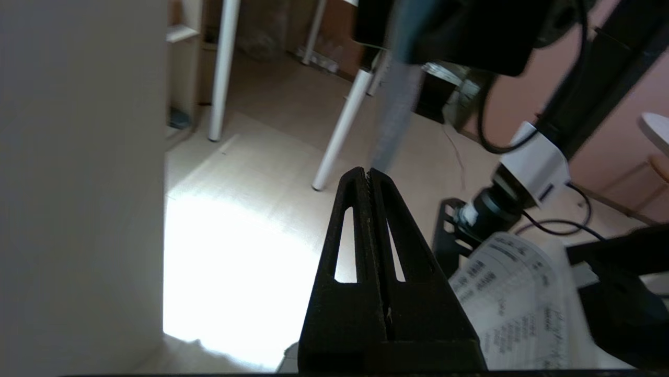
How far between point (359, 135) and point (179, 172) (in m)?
0.97

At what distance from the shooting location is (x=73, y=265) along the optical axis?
41.8cm

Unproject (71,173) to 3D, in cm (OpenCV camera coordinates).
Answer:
(-26.8, -2.1, 34.2)

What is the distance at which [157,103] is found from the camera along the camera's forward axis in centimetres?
37.8

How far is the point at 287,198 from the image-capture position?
1.28 meters

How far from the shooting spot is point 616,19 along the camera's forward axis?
0.42 metres

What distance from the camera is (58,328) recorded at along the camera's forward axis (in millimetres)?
460

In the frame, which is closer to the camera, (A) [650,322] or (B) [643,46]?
(A) [650,322]

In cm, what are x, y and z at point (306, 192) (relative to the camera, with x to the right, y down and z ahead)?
(-11.3, -0.8, 134.5)

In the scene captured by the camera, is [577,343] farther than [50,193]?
No

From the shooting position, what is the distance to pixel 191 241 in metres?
1.01

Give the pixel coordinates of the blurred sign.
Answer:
(394, 120)

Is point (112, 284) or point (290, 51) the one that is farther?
point (290, 51)

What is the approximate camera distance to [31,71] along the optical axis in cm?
26.4

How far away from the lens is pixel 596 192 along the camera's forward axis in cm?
224.1

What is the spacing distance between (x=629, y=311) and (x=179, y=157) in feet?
4.15

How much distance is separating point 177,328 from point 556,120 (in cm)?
91.8

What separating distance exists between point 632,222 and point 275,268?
250.6 cm
